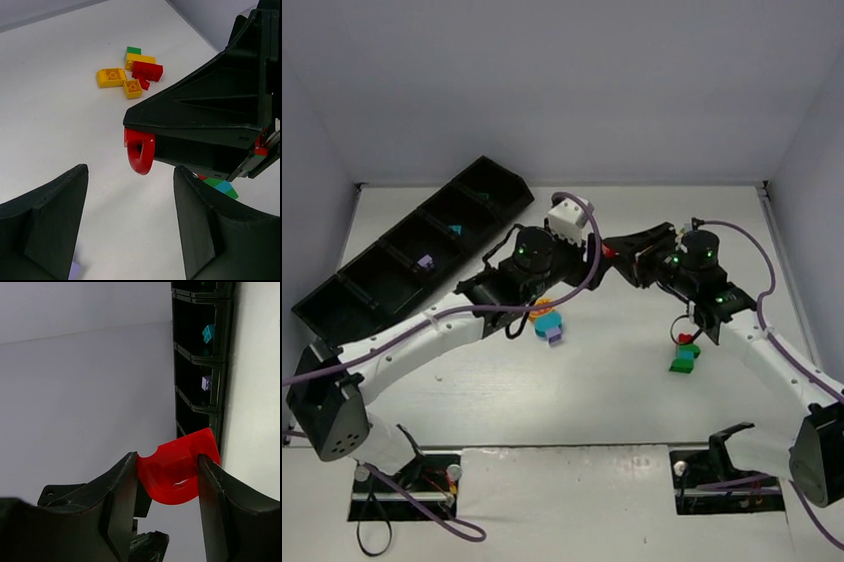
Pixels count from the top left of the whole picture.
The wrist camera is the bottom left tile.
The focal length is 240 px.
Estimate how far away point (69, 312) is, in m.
0.689
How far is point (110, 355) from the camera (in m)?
0.825
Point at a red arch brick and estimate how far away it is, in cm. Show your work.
Pixel: (175, 473)
Opposite edges: (170, 442), (192, 499)
Span in pixels = √((192 − 170)² + (499 − 442)²) = 61 px
Real span ≈ 3.8 cm
Depth = focal length × real span / span in pixels = 240 × 3.8 / 61 = 15.0 cm
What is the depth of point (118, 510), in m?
0.085
